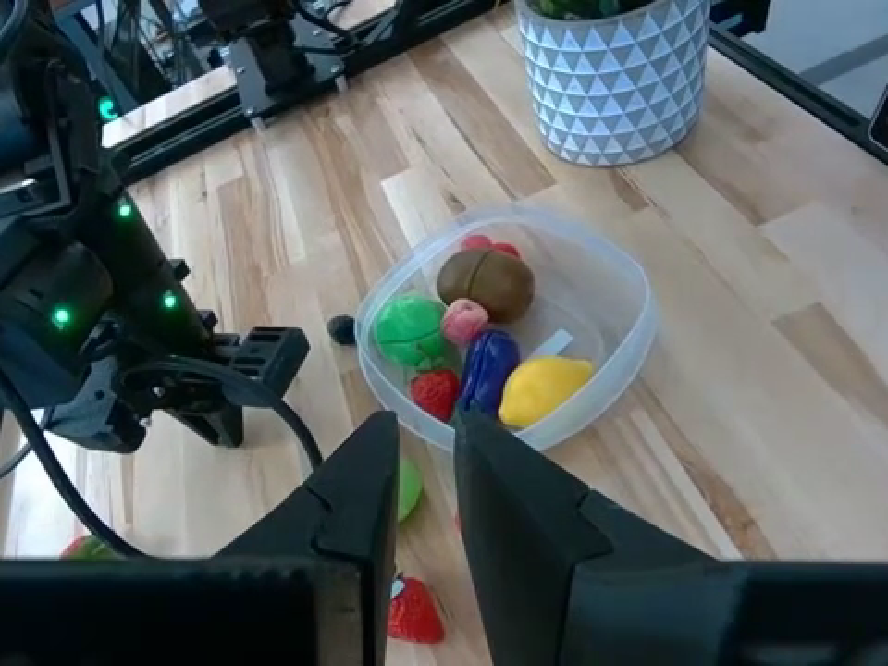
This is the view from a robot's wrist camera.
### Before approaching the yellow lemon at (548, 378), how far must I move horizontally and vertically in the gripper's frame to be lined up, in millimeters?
81 mm right and 78 mm down

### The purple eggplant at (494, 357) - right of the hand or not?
yes

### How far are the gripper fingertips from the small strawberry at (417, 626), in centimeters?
about 24.4 cm

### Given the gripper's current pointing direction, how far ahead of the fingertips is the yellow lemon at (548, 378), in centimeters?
about 20.7 cm

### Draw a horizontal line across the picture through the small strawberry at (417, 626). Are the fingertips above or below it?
above

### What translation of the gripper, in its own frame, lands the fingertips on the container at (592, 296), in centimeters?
13.5 cm right, 5.9 cm down and 30.5 cm forward

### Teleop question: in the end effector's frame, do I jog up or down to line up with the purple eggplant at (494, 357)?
down

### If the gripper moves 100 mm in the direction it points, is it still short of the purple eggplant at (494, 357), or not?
yes

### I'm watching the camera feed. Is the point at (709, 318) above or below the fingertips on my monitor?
above

